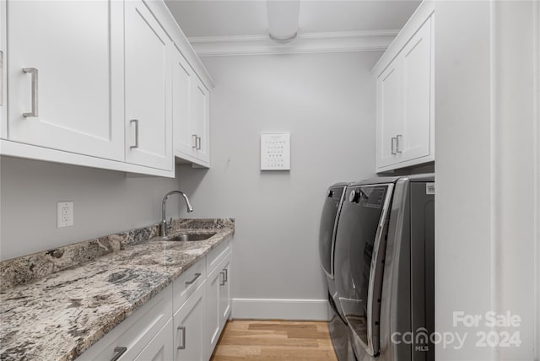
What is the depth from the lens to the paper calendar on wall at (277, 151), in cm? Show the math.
Opposite edges: (275, 131), (275, 170)
True size parallel to the image plane ~ 36.4 cm
Size in pixels = 170 - 131 = 39 px
Focal length ~ 280 px
Distance = focal length * true size / size in pixels = 280 * 36.4 / 39 = 261.3 cm
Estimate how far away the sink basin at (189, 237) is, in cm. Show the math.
Opposite edges: (170, 237), (212, 236)
True size parallel to the image plane ~ 35.5 cm
Size in pixels = sqrt((212 - 170)**2 + (237 - 236)**2) = 42 px
Distance = focal length * true size / size in pixels = 280 * 35.5 / 42 = 236.7 cm
